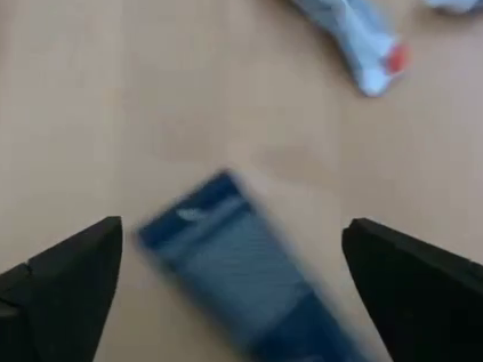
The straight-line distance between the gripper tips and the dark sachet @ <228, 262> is 3.1 centimeters.
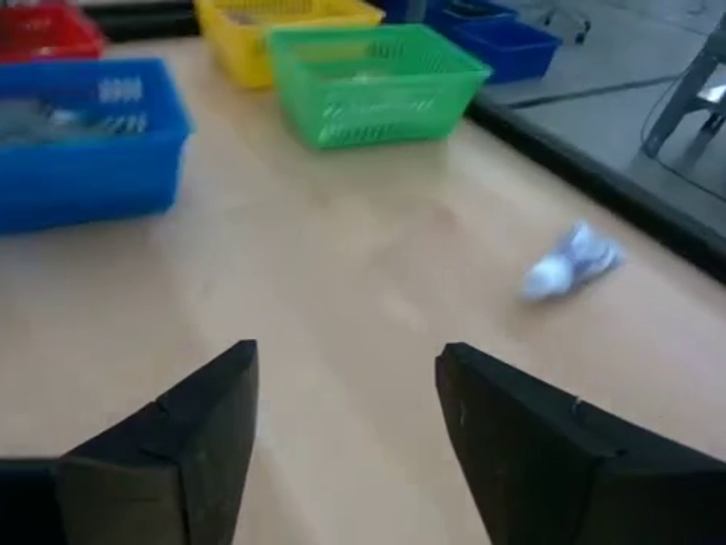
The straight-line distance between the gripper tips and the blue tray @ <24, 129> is 27.2 centimeters.
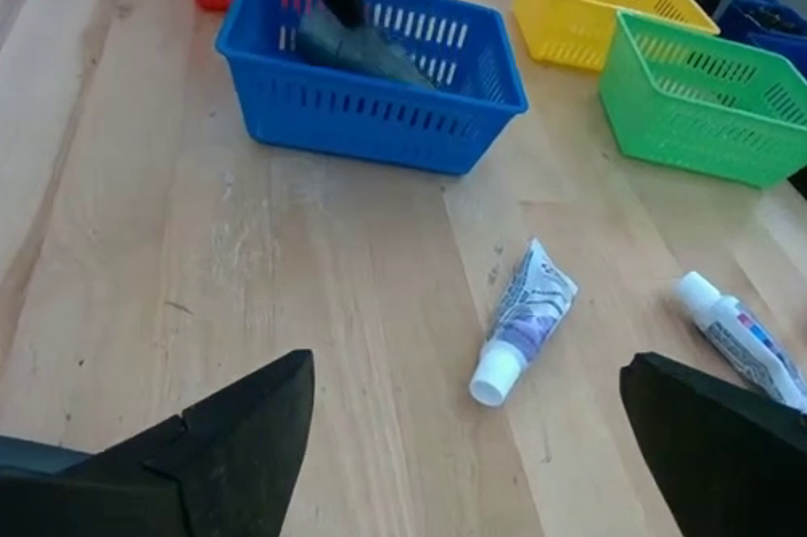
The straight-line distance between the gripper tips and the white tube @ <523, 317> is 12.6 centimeters.
